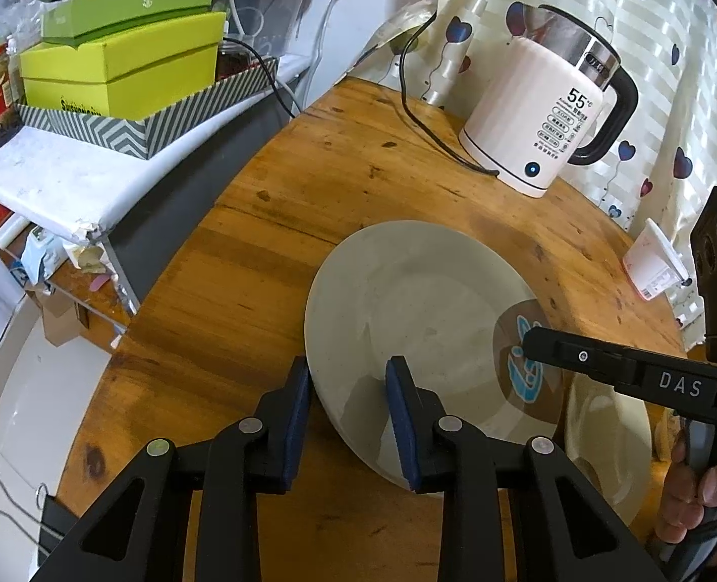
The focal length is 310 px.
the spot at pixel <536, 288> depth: 23.6 cm
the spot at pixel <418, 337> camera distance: 15.4 cm
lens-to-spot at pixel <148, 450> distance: 6.0 cm
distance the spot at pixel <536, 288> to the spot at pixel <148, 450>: 27.7 cm
